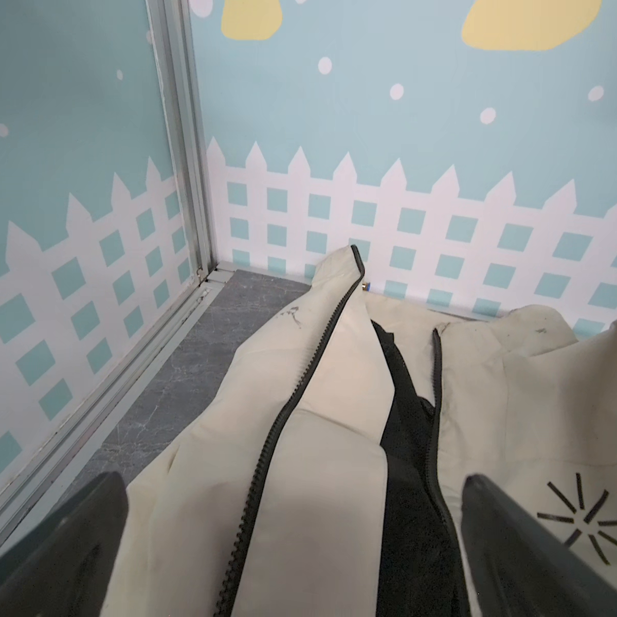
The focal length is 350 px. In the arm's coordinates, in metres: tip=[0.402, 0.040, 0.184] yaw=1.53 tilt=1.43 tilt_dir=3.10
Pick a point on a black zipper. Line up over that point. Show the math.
Black zipper: pixel (246, 528)
Spot straight below the gripper: (285, 597)
Error right in the picture ≈ -0.018 m
Error up in the picture ≈ 0.022 m
Picture right, in the arm's axes = (cos(yaw), sin(yaw)) = (cos(1.53), sin(1.53)) = (0.041, 0.999)
Picture up, in the arm's axes = (-sin(yaw), cos(yaw)) = (-0.999, 0.041)
Move = error right × picture right + error up × picture up = -0.018 × (0.041, 0.999) + 0.022 × (-0.999, 0.041) = (-0.023, -0.017) m
Target = tip + move = (0.402, 0.040) + (-0.023, -0.017) = (0.379, 0.023) m
Length of the move = √((-0.023)² + (-0.017)²) = 0.029 m
Lined up already (within 0.02 m)? 0.029 ≥ 0.02, so no
